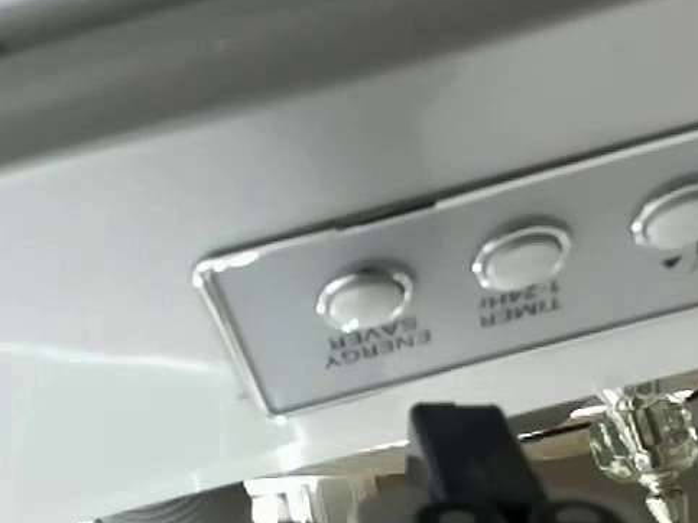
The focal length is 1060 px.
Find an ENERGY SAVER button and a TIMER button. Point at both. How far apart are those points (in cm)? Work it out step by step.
ENERGY SAVER button: pixel (366, 302), depth: about 17.1 cm
TIMER button: pixel (520, 257), depth: about 16.7 cm
Offset in the image plane: about 2.5 cm
Depth offset = 17.1 - 16.7 = 0.4 cm
Total distance = sqrt(offset in the image plane^2 + depth offset^2) = sqrt(2.5^2 + 0.4^2) = 2.5 cm
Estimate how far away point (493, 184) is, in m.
0.15
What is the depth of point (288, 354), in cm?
18.1
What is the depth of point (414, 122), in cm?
14.3
